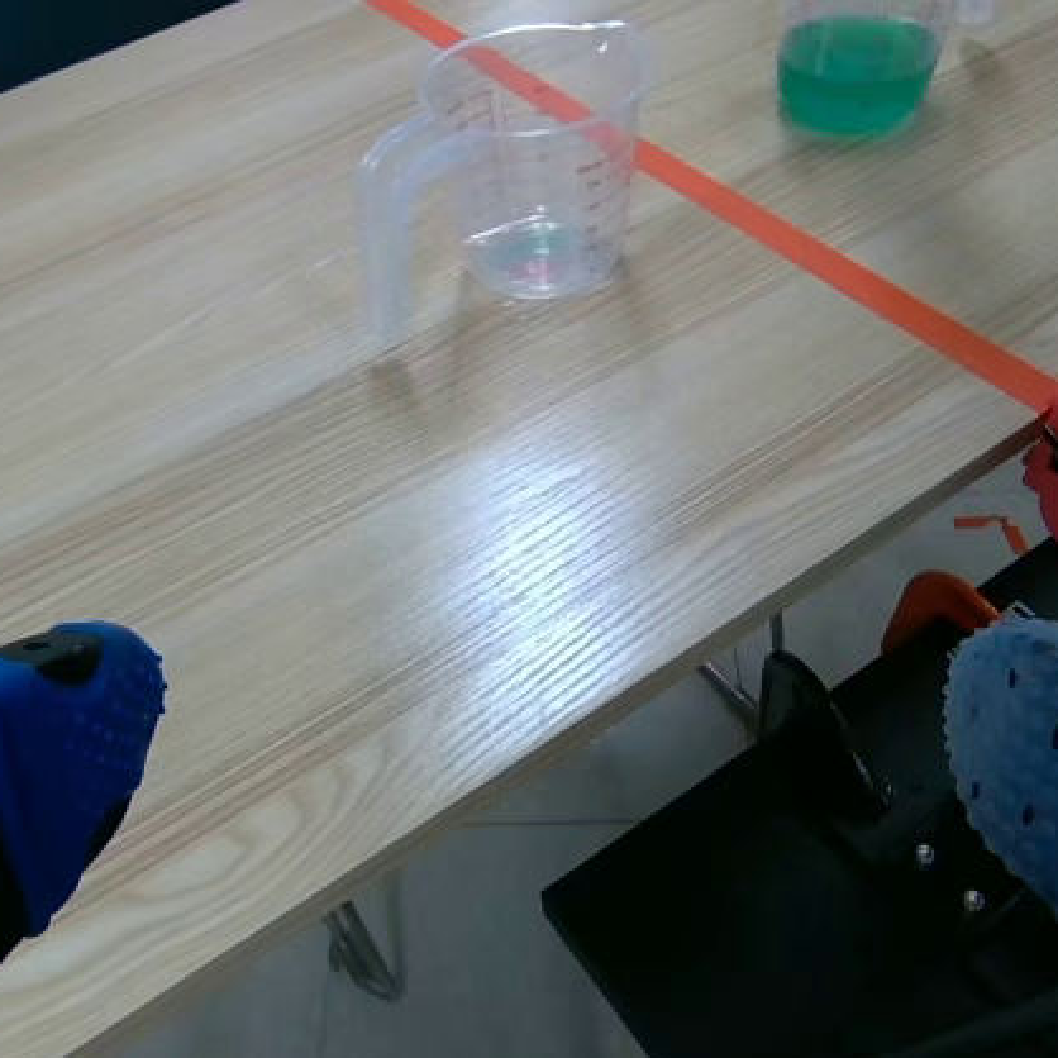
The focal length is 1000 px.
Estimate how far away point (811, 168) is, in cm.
48.5
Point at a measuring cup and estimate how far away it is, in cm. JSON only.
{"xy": [537, 239], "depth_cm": 41.9}
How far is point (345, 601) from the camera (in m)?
0.359
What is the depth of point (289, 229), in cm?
50.2
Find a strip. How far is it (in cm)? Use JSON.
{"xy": [1011, 373], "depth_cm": 39.0}
